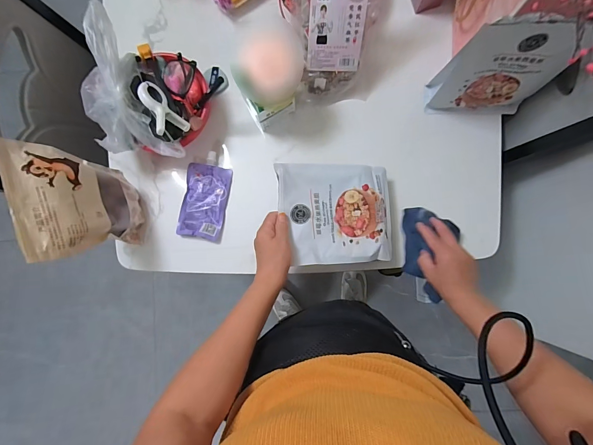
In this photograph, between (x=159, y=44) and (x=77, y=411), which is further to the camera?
(x=77, y=411)

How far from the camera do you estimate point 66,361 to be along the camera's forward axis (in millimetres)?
1312

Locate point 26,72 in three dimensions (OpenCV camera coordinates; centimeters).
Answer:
(-52.3, -28.9, 58.4)

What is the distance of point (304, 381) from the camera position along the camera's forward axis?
340mm

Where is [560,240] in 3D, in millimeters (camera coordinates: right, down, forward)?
(496, 35, 603)

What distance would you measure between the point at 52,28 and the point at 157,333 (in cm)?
114.7

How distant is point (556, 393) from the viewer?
331 mm

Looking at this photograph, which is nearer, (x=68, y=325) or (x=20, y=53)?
(x=20, y=53)

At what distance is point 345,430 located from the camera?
0.775 ft

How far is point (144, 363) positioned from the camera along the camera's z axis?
51.86 inches

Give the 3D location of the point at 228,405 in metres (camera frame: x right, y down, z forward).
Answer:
(-0.080, 0.216, 0.353)

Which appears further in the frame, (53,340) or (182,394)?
(53,340)

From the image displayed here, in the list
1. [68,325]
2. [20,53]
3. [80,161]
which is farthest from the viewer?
[68,325]

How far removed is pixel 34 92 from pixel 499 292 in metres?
1.086

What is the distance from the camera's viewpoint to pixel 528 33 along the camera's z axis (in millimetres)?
436

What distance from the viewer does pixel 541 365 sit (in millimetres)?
359

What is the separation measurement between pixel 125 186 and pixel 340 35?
472 millimetres

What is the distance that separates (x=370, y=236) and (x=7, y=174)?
1.770 ft

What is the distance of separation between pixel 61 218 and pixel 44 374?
1.376m

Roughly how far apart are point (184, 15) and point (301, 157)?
0.396 metres

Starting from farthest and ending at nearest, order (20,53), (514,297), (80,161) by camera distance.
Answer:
1. (514,297)
2. (20,53)
3. (80,161)

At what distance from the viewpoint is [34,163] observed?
0.431m

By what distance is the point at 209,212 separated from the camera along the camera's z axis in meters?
0.600
